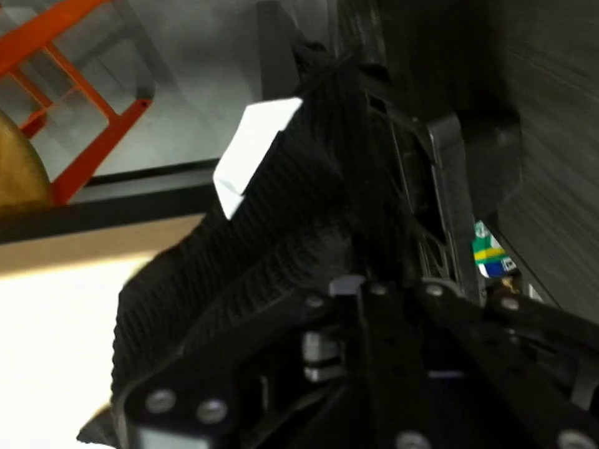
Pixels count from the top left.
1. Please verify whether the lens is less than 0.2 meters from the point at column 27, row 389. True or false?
false
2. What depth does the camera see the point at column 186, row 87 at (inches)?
50.8 inches from the camera.
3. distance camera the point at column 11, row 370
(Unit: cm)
Close to 31.9 centimeters.
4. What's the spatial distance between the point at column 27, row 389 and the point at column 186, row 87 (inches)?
I'd say 42.9 inches.
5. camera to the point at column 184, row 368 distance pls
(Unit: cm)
Estimated at 9.4 centimeters.
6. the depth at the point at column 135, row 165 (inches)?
Approximately 54.5 inches.
